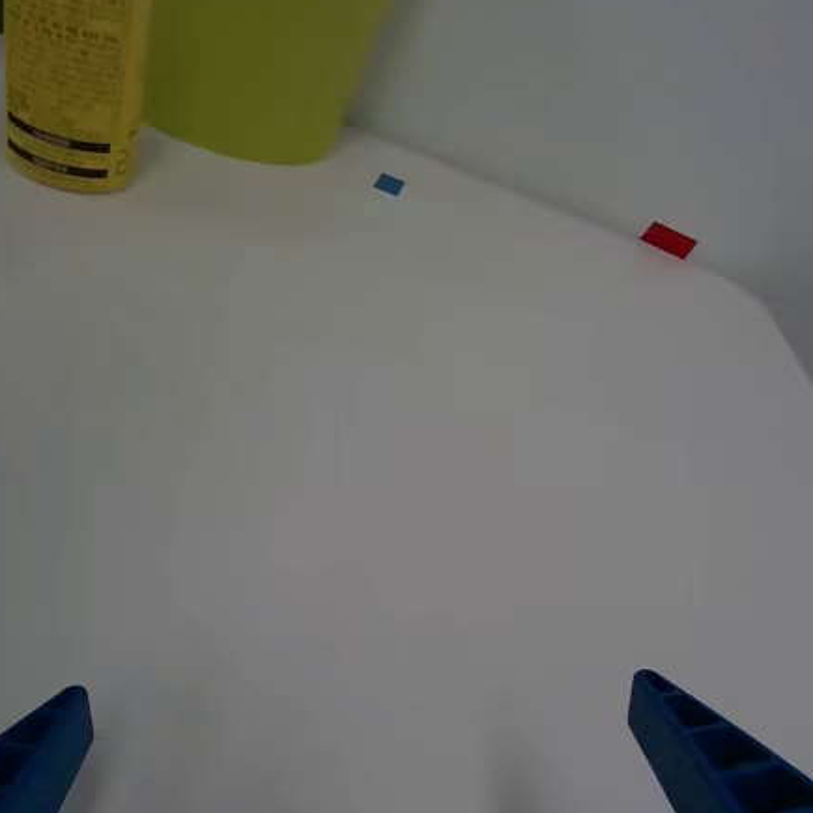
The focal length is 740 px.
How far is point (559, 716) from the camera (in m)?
0.23
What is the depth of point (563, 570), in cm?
28.4
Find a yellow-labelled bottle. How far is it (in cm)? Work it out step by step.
Position in the image: (85, 38)
Edges: (6, 41), (148, 41)
Size in pixels = 148 − 6 = 142 px
Real size ≈ 6.3 cm
Depth = focal length × real size / size in pixels = 740 × 6.3 / 142 = 32.8 cm
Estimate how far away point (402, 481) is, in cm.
29.2
